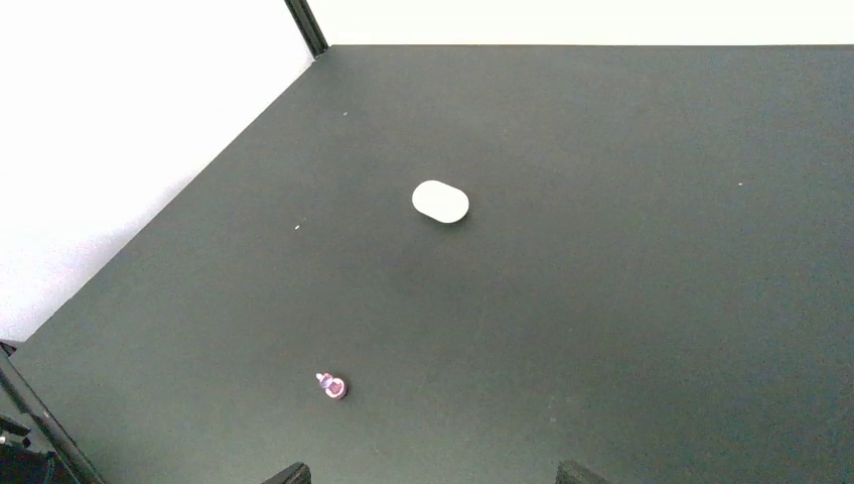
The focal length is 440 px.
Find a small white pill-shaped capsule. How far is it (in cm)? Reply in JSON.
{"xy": [440, 201], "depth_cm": 45.3}
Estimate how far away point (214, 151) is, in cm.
78.1
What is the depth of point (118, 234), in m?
0.686
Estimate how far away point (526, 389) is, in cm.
33.2
